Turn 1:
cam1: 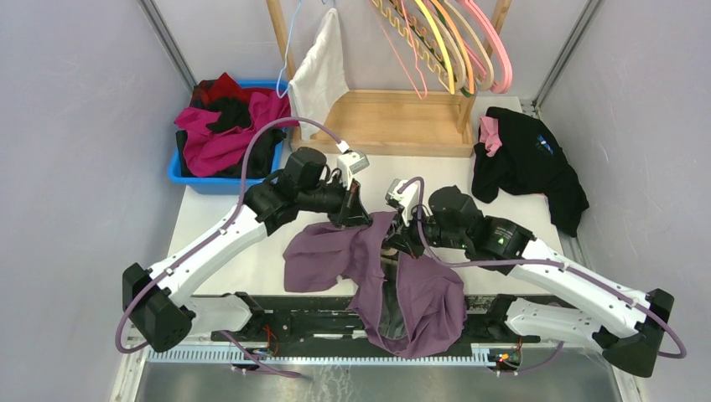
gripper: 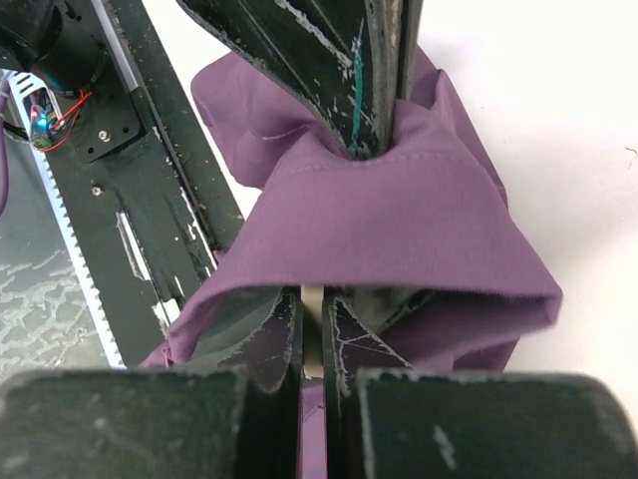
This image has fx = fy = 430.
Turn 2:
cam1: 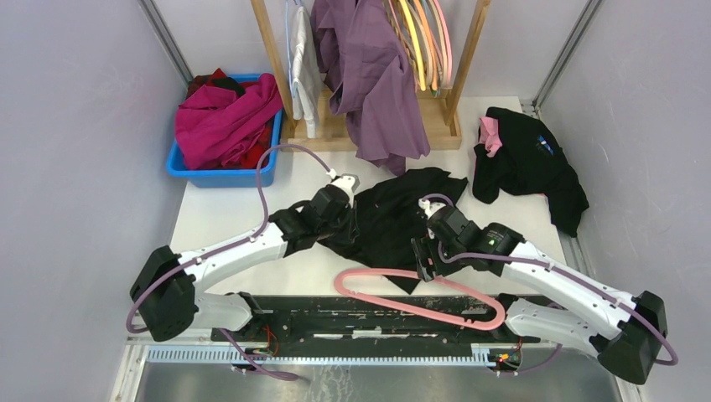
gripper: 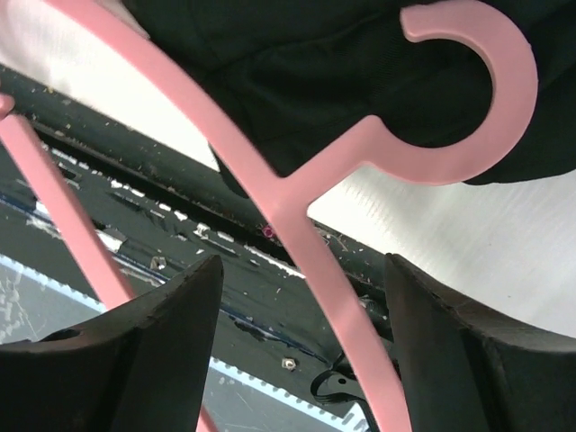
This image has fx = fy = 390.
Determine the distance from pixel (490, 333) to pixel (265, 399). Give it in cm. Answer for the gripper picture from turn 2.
29.5 centimeters.
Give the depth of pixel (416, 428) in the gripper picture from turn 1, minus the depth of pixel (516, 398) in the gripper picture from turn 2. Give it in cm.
-2.4 centimeters.
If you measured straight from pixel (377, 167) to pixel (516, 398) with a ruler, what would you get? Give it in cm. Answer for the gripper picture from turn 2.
12.3 centimeters.
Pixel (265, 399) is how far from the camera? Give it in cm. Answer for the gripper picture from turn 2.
32.9 centimeters.
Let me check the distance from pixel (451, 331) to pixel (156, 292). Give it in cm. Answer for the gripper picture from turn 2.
7.4 centimeters.
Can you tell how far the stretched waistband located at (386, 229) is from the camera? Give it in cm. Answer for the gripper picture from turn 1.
12.0 centimeters.
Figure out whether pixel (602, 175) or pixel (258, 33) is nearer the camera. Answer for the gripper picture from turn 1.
Pixel (258, 33).
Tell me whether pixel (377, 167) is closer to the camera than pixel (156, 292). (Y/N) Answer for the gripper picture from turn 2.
N.
